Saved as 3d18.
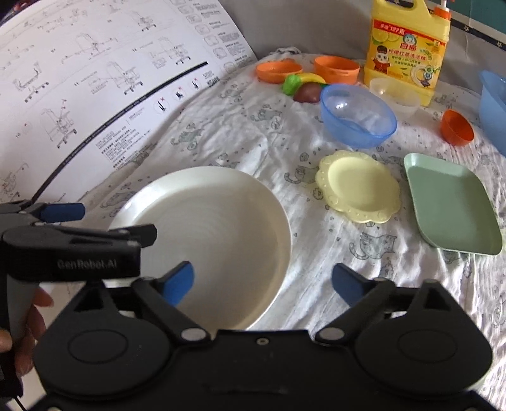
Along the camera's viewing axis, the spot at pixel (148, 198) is 9.3 in out.
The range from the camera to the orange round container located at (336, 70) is 13.7 in.
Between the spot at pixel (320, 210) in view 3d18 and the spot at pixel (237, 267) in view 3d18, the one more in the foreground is the spot at pixel (237, 267) in view 3d18.
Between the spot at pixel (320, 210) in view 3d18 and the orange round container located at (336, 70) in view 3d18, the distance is 11.3 in.
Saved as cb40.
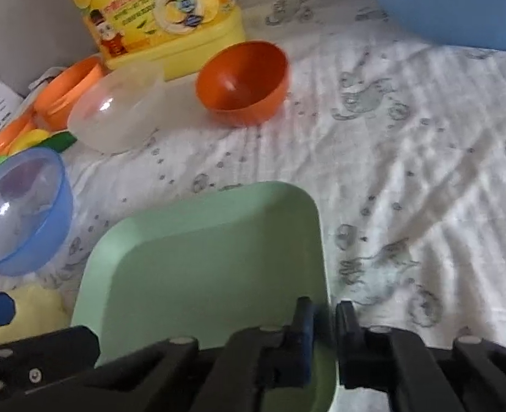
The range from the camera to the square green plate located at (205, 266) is 7.5 in.
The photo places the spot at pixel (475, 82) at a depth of 8.8 in.
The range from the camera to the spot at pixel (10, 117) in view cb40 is 23.8 in.
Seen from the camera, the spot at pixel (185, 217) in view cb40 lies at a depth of 8.1 in.
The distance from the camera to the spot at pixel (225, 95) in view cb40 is 11.2 in.
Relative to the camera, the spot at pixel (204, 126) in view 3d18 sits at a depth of 13.0 in.
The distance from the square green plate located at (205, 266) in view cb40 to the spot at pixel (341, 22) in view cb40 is 9.8 in.
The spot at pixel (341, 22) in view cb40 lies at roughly 12.7 in from the camera.
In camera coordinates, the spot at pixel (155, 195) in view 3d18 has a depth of 9.4 in.
